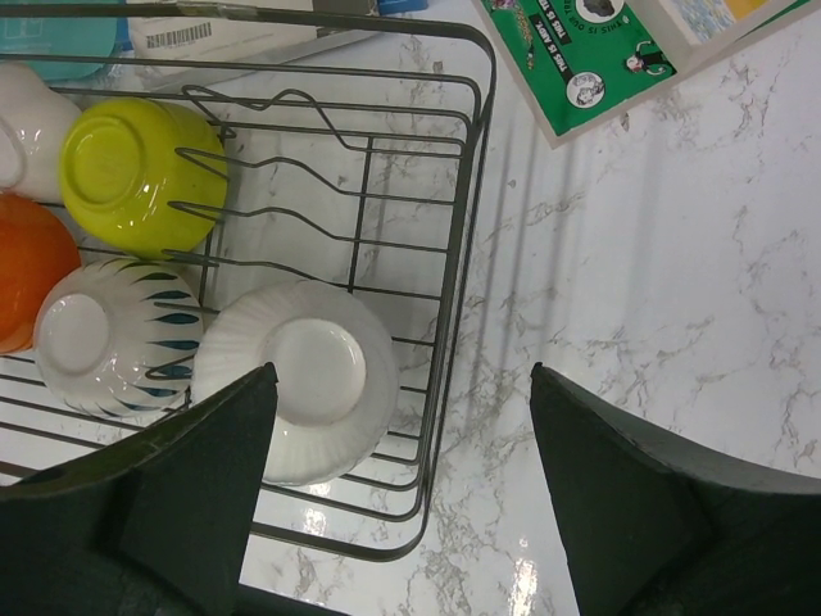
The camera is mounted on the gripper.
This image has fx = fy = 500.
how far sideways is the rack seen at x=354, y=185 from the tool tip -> Left by 3.4cm.
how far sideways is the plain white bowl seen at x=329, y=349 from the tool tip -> Left by 3.7cm.
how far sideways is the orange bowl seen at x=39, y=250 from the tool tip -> Left by 25.2cm.
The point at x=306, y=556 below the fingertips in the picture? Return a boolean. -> True.
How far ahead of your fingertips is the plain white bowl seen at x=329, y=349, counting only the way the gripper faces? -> Approx. 6.5cm.
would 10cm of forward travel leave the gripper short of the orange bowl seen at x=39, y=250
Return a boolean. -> True
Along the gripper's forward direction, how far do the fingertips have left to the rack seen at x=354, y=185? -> Approx. 21.6cm.
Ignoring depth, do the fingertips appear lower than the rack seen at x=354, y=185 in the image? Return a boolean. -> True.
